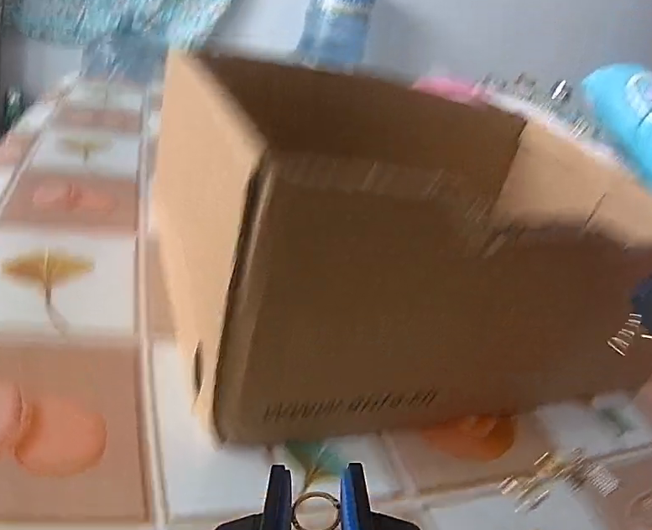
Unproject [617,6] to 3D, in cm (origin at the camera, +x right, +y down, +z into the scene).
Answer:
(157.5, -150.6, 226.7)

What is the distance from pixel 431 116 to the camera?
387 millimetres

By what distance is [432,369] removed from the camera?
7.80 inches

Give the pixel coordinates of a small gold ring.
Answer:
(316,516)

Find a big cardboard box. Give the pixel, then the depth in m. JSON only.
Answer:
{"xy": [398, 289], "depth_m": 0.165}

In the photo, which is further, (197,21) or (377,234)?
(197,21)

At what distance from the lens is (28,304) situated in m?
0.222

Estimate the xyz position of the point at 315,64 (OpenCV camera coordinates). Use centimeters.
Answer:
(-0.7, -13.8, 33.6)

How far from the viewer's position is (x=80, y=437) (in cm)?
16.9

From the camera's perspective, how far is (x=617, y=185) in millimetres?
334

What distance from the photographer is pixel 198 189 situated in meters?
0.189

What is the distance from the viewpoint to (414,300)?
171 millimetres

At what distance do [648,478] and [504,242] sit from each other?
0.178 m

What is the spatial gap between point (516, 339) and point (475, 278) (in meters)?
0.051

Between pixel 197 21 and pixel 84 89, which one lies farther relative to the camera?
pixel 197 21

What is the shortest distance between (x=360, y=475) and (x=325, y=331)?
0.205ft

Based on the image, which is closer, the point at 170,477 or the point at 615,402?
the point at 170,477

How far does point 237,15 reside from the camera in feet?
6.107

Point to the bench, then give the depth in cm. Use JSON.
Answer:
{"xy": [38, 274], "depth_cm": 24.3}

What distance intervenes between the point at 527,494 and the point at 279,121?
10.84 inches
